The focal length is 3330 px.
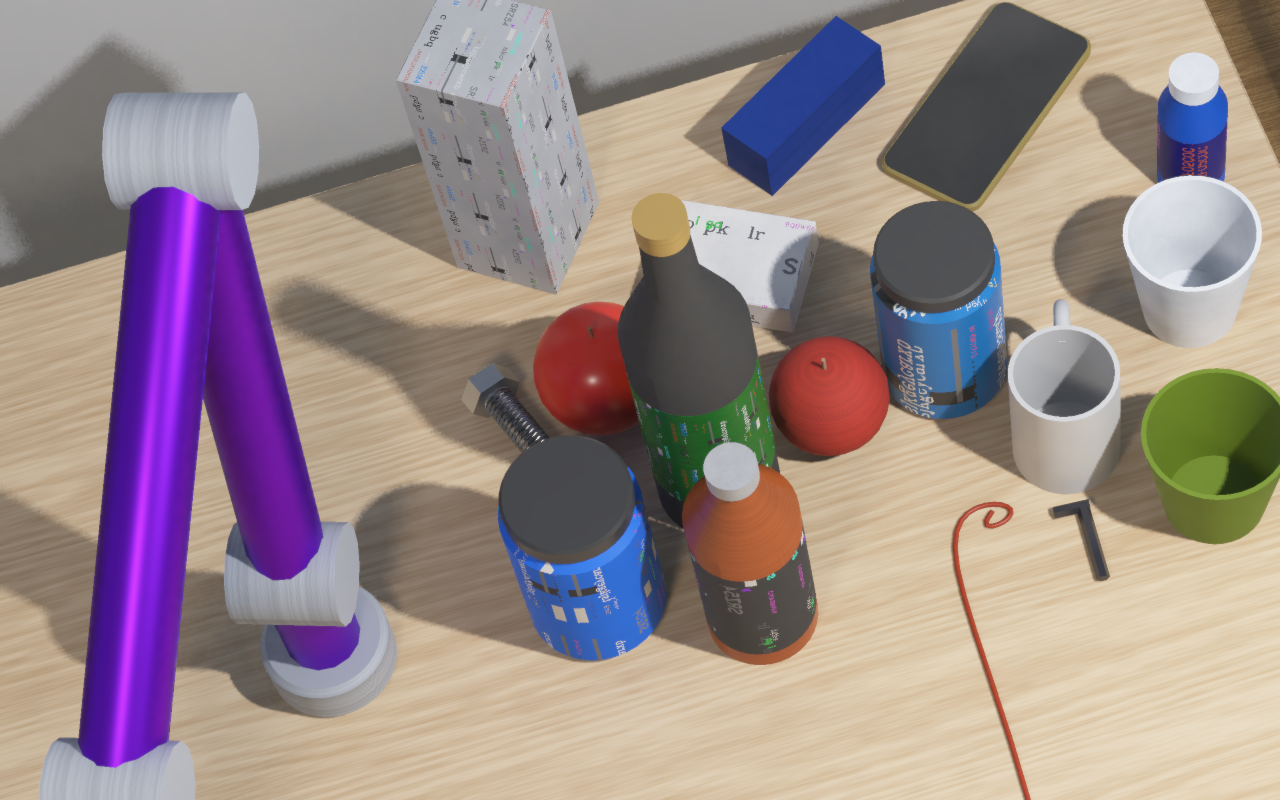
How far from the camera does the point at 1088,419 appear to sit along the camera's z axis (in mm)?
1932

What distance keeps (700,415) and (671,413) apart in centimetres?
1.7

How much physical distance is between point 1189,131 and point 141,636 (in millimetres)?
741

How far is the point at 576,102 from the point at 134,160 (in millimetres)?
1009

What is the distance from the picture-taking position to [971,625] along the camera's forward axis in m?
1.968

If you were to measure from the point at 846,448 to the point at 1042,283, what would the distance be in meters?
0.180

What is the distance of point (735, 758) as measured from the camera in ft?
6.392

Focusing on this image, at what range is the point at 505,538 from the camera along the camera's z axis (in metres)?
1.903

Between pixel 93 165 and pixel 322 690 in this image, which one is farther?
pixel 93 165

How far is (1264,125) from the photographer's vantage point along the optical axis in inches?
116.92

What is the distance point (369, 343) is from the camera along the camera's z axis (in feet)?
6.967

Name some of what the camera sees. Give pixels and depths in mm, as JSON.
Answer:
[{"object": "bottle", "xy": [1192, 120], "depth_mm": 2024}, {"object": "phone", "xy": [986, 106], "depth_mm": 2144}]

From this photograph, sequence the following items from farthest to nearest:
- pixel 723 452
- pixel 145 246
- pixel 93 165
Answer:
pixel 93 165 → pixel 723 452 → pixel 145 246

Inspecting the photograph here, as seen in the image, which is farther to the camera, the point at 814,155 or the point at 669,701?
the point at 814,155

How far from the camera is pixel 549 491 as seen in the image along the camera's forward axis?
6.211ft

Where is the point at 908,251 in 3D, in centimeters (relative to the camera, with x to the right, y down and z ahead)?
(15.7, -8.7, 194.2)

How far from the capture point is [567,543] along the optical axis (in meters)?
1.875

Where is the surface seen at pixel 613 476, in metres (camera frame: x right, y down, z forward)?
(-0.015, 0.044, 1.893)
